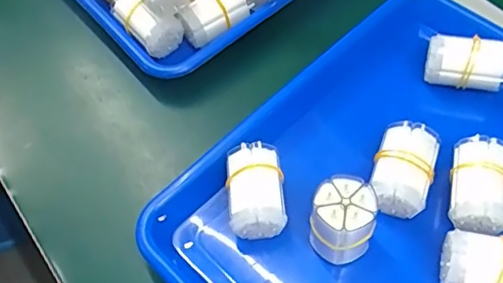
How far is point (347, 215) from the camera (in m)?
0.33
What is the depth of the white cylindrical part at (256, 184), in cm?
38.0
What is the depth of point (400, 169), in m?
0.36
